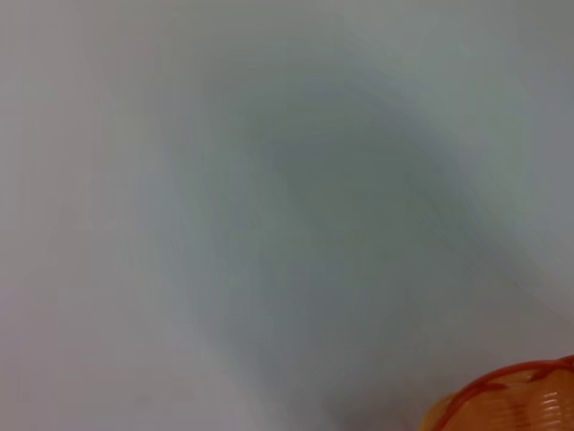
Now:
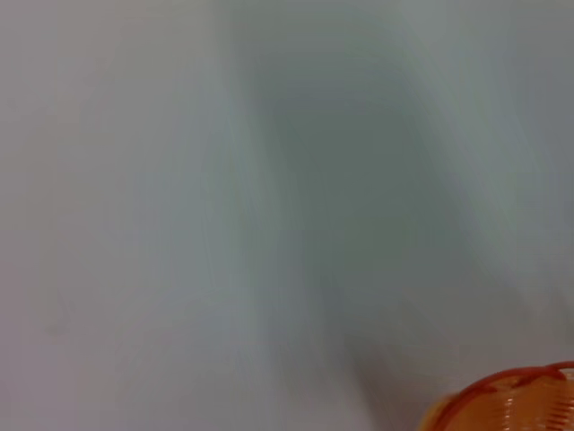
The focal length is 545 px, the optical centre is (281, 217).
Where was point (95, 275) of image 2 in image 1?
[181, 338]
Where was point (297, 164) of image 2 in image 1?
[342, 168]
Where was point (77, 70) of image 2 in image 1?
[105, 148]
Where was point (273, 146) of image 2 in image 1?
[313, 159]
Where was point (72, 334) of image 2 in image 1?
[177, 404]
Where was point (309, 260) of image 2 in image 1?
[389, 259]
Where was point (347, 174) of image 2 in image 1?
[396, 162]
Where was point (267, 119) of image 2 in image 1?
[299, 135]
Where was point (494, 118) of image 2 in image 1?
[525, 61]
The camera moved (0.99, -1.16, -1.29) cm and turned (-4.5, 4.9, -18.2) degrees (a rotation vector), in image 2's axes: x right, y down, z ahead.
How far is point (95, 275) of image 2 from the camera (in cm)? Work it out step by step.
Match in image 1: (181, 338)
Lens distortion: small
Without the rotation = (181, 338) rotated by (4.5, -4.9, 18.2) degrees = (107, 252)
Disparity in y = 252 - 275 = -23 px
Pixels from centre = 252 - 217 = 35 px
Depth = (focal length * move down - pixels from centre * move ahead) / disparity = (545 * (-1.16) - 35 * (-1.29)) / (-23) = (-632.2 - (-45.15)) / (-23) = -587.05 / (-23) = 25.5 cm
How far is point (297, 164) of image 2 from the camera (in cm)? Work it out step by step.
Match in image 1: (342, 168)
Lens distortion: small
Without the rotation = (342, 168) rotated by (4.5, -4.9, 18.2) degrees = (315, 140)
Disparity in y = 140 - 164 = -24 px
Pixels from centre = 140 - 217 = -77 px
Depth = (focal length * move down - pixels from centre * move ahead) / disparity = (545 * (-1.16) - (-77) * (-1.29)) / (-24) = (-632.2 - 99.33) / (-24) = -731.53 / (-24) = 30.5 cm
